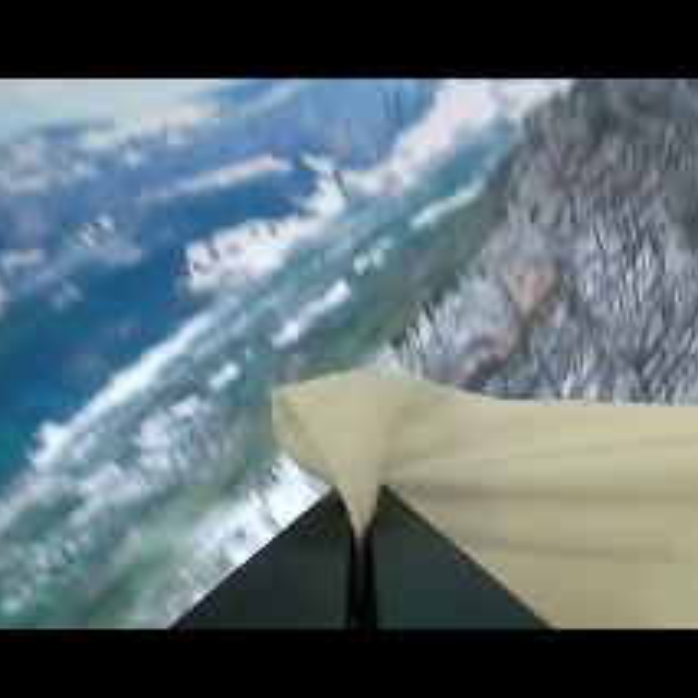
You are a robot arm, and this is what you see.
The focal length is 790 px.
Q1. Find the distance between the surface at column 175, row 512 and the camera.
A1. around 36.4 cm

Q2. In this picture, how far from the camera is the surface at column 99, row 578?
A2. around 35.5 cm

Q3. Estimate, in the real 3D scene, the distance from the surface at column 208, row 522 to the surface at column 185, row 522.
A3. around 1.1 cm

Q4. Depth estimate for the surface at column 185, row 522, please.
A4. around 36.1 cm

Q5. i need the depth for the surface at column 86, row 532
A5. around 36.5 cm

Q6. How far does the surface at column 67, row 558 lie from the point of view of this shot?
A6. around 36.1 cm

